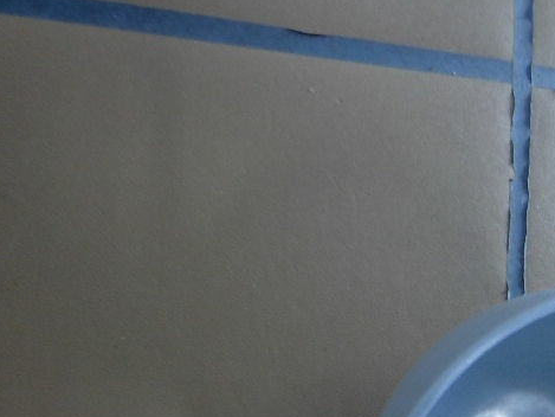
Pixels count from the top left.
What's the z-distance of the tape lines at (515, 117) from the camera? -> 9.1 inches
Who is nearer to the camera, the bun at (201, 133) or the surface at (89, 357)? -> no bun in this image
Does the photo show a blue bowl? Yes or no? -> yes
